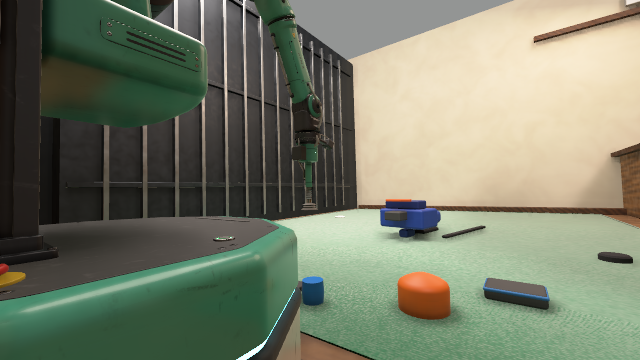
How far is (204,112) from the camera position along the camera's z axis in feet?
7.09

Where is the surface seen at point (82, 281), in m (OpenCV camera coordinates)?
(-0.138, 0.059, 0.156)

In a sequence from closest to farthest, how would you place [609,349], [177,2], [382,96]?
[609,349] → [177,2] → [382,96]

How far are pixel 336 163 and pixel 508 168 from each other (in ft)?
6.73

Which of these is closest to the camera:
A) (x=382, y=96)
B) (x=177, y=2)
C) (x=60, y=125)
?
(x=60, y=125)

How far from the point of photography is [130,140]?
177.5 centimetres

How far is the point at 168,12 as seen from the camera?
2.01m

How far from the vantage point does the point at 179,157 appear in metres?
2.03

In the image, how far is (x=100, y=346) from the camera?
0.14 m

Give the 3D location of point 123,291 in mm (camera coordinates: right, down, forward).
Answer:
(-112, 64, 153)

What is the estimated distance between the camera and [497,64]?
313.6 centimetres

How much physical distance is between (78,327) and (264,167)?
8.390ft

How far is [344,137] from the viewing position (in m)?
3.99

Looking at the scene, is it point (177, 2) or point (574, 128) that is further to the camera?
point (574, 128)

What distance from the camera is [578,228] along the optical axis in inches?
69.26

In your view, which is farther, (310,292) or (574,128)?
(574,128)

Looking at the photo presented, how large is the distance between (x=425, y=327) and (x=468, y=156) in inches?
127.05

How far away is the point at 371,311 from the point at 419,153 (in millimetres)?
3318

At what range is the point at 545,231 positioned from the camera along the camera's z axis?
1680mm

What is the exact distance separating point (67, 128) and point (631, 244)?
2985mm

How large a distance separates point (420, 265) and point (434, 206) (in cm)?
259.6

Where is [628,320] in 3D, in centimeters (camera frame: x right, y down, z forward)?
(65.9, 30.0, 57.3)

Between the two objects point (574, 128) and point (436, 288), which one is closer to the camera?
point (436, 288)
